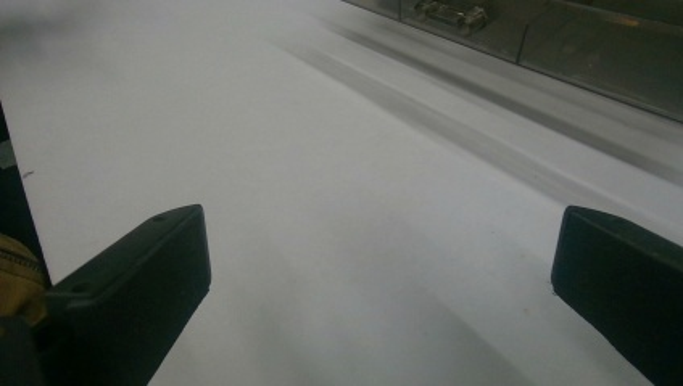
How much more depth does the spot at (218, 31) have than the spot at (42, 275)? 0.147 metres
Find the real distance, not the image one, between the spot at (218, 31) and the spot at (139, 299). 0.278 metres
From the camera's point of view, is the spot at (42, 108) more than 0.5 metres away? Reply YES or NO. NO
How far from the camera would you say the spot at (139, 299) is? 0.063 metres
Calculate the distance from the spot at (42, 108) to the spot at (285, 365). 0.241 metres
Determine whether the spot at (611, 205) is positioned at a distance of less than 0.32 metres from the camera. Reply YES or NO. YES
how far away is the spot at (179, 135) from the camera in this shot 0.199 metres
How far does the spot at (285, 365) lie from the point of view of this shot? 0.115 metres
